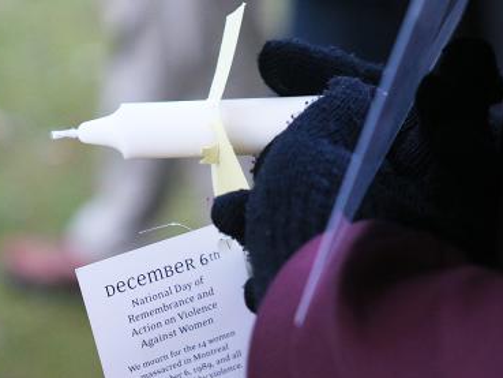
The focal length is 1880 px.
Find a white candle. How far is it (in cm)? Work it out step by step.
Location: (188, 127)
Opposite edges: (55, 138), (316, 97)
Apparent size = √((316 - 55)² + (138 - 97)²) = 264 px
True size ≈ 13.7 cm
Depth = focal length × true size / apparent size = 1880 × 13.7 / 264 = 97.6 cm
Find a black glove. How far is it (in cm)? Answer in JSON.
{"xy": [408, 176], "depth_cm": 95.8}
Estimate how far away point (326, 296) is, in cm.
84.5
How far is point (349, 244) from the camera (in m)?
0.857
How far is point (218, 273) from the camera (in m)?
1.009
